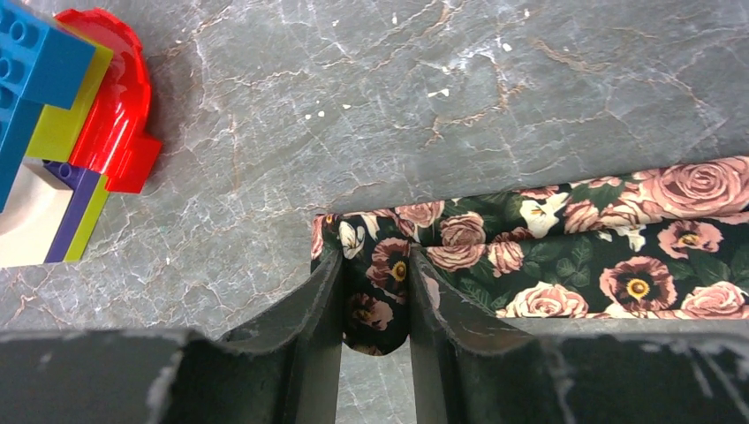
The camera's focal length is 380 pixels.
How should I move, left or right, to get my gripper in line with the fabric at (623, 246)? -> Right, that's it.
